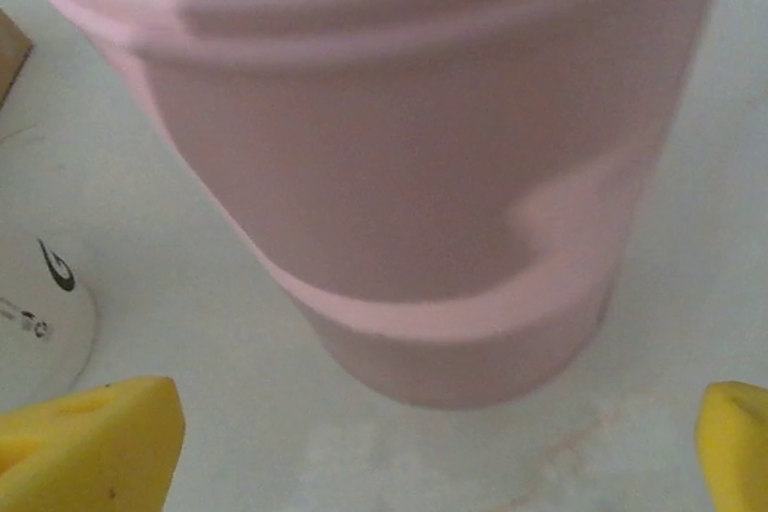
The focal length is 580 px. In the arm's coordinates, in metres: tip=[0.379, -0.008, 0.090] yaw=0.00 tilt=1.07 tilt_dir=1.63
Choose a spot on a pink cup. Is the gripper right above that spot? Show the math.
Pink cup: at (434, 144)
Where the gripper would land: (469, 484)
Gap right in the picture ≈ 0.005 m, ignoring height (the point only appears left of the landing spot because of the viewpoint)
Gap up in the picture ≈ 0.018 m
Picture right, in the arm's axes = (cos(yaw), sin(yaw)) = (cos(0.00), sin(0.00)) = (1.000, 0.000)
Picture up, in the arm's axes = (-sin(yaw), cos(yaw)) = (0.000, 1.000)
Move = gap right × picture right + gap up × picture up = 0.005 × (1.000, 0.000) + 0.018 × (0.000, 1.000) = (0.005, 0.018) m
Goal = tip + move = (0.379, -0.008) + (0.005, 0.018) = (0.384, 0.010) m
Length of the move = √(0.005² + 0.018²) = 0.019 m
Lined up (within 0.02 m)? 0.019 < 0.02, so yes
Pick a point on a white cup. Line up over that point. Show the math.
White cup: at (24, 313)
Where the gripper would land: (469, 484)
Gap right in the picture ≈ -0.123 m
Gap up in the picture ≈ 0.040 m
Picture right, in the arm's axes = (cos(yaw), sin(yaw)) = (cos(0.00), sin(0.00)) = (1.000, 0.000)
Picture up, in the arm's axes = (-sin(yaw), cos(yaw)) = (0.000, 1.000)
Move = gap right × picture right + gap up × picture up = -0.123 × (1.000, 0.000) + 0.040 × (0.000, 1.000) = (-0.123, 0.040) m
Goal = tip + move = (0.379, -0.008) + (-0.123, 0.040) = (0.256, 0.032) m
Length of the move = √((-0.123)² + 0.040²) = 0.129 m
Lined up to begin with (within 0.02 m)? 0.129 ≥ 0.02, so no
